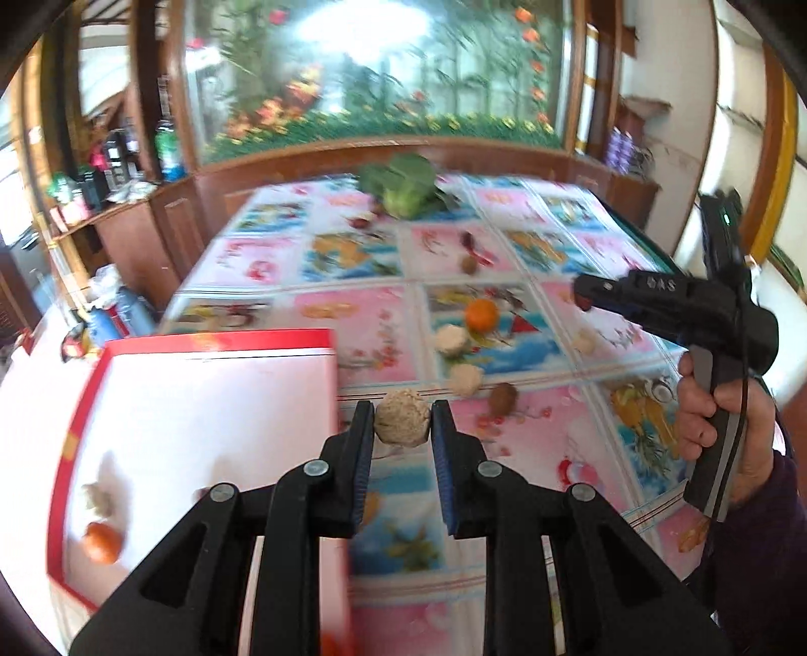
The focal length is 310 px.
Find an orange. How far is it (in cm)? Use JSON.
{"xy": [480, 313], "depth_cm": 27.6}
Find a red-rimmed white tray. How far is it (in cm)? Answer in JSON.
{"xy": [175, 415], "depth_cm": 20.3}
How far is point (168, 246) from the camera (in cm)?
108.9
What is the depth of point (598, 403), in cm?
22.7
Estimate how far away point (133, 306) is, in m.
1.070
